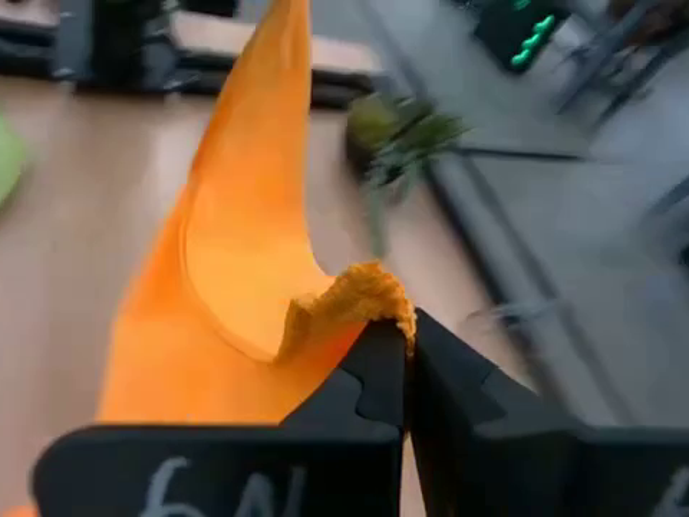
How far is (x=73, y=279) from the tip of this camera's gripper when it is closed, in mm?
351

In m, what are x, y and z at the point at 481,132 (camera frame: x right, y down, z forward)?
(0.813, -0.745, 2.769)

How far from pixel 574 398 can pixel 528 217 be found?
2102 mm

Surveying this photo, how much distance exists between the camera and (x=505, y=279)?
0.541 metres

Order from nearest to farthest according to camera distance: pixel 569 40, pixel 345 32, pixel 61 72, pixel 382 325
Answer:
pixel 382 325
pixel 61 72
pixel 345 32
pixel 569 40

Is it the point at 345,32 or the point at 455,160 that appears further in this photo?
the point at 345,32

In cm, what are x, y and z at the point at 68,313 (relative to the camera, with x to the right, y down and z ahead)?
(-21.2, 4.2, 35.7)

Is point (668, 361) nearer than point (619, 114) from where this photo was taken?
Yes

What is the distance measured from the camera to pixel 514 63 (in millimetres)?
3426

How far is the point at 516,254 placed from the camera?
2173mm

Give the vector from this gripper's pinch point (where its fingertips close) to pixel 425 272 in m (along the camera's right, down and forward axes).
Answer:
(0.081, -0.003, 0.420)

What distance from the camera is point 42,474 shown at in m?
0.034

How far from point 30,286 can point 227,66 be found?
377mm

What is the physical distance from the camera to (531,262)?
2187 millimetres

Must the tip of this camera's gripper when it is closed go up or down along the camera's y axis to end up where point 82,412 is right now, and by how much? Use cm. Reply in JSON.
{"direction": "down", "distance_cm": 8.8}

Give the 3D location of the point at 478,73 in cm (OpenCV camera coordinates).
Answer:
(94.4, -129.7, 327.7)

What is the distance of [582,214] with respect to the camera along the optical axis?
2609mm

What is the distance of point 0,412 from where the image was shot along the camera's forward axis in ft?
0.992

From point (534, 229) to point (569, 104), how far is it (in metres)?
1.627

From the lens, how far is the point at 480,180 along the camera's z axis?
2.460 m

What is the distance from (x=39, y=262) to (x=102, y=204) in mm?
79

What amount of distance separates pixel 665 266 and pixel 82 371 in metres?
2.997

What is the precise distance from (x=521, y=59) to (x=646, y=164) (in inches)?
46.58

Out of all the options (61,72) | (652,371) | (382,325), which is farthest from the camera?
(652,371)

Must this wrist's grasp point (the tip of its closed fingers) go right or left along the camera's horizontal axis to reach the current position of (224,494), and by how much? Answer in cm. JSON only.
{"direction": "left", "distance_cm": 2.0}

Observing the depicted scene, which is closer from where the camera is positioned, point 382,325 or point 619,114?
point 382,325

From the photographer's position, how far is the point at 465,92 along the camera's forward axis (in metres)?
3.026
